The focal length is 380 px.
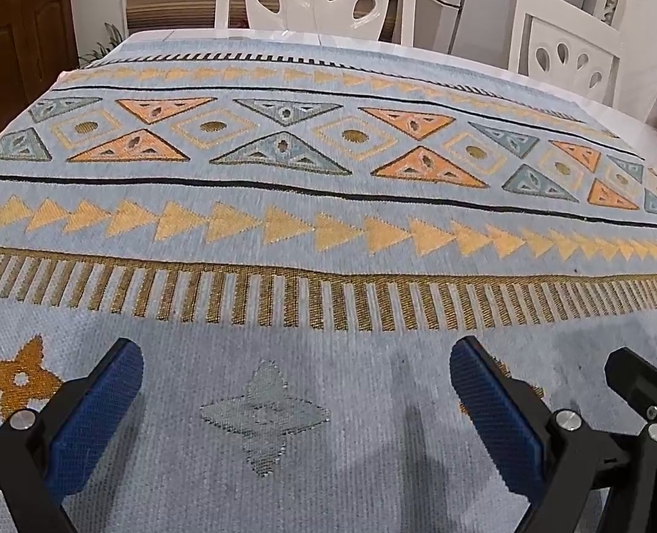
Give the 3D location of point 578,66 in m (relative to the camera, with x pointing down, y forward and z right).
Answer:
(-0.426, 0.619, 0.577)

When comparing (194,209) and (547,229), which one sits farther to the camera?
(547,229)

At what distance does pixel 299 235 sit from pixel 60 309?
0.394 ft

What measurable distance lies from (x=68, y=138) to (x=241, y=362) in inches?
8.27

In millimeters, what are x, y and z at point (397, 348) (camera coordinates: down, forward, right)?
(35, 155, 29)

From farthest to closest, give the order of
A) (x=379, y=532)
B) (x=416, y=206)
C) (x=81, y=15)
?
(x=81, y=15)
(x=416, y=206)
(x=379, y=532)

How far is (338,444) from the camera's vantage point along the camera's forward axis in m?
0.125

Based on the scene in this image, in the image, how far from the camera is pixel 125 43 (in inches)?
15.50

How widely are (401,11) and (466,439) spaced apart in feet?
2.314

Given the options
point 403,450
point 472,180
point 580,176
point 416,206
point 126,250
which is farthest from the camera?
point 580,176

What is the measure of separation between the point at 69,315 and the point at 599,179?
1.400ft

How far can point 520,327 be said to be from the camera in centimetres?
17.2

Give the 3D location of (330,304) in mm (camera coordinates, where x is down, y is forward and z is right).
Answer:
(16, 164, 1)

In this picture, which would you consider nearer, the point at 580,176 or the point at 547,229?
the point at 547,229

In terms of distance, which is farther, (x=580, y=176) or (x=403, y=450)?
(x=580, y=176)

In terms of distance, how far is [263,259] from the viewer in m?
0.173

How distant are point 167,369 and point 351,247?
0.105m

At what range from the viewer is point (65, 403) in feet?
0.229

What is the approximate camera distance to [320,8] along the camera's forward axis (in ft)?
1.827

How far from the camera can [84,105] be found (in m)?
0.239

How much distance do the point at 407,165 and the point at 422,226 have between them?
0.058 metres

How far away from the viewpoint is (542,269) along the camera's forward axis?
0.663 ft

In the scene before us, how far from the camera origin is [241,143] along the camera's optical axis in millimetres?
231
